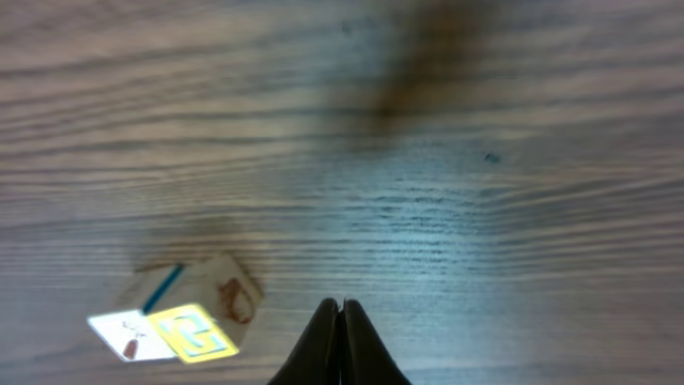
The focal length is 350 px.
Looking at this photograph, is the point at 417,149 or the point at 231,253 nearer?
the point at 417,149

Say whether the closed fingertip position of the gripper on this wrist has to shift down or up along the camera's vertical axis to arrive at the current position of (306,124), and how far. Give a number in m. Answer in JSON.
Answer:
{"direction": "up", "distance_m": 0.058}

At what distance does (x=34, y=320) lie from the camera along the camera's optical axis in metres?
0.211

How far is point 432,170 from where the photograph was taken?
0.389 feet

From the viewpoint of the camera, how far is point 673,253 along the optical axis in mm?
118

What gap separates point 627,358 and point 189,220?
194 millimetres

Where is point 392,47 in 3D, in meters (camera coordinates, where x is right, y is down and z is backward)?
(0.016, -0.042, -0.102)

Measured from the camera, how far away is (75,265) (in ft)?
0.584

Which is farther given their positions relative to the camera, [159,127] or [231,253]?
[231,253]

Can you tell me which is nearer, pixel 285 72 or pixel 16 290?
pixel 285 72

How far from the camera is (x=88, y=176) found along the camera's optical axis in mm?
147

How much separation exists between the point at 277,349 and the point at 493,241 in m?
0.123

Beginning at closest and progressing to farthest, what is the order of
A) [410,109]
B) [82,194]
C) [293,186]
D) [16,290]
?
[410,109] → [293,186] → [82,194] → [16,290]

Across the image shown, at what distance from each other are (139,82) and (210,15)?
38 mm

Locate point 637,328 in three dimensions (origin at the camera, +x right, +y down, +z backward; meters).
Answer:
(0.118, 0.054, -0.136)

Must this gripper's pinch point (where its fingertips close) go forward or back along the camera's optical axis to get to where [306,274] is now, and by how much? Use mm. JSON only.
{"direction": "forward", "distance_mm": 57}

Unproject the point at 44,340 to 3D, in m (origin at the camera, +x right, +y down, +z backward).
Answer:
(-0.189, 0.096, -0.221)

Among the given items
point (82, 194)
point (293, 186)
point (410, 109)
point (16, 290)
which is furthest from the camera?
point (16, 290)

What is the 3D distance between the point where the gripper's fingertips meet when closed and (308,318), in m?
0.077

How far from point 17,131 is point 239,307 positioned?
0.117 metres

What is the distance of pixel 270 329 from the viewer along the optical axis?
0.575 feet

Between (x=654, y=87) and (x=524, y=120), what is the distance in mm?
33

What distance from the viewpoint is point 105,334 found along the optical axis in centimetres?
14.8

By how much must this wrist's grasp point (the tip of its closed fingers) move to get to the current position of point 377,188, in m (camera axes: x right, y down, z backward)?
(0.014, -0.036, -0.031)

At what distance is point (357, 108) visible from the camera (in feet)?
0.369

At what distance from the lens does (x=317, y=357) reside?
0.063 meters

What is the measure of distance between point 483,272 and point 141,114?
0.143 meters
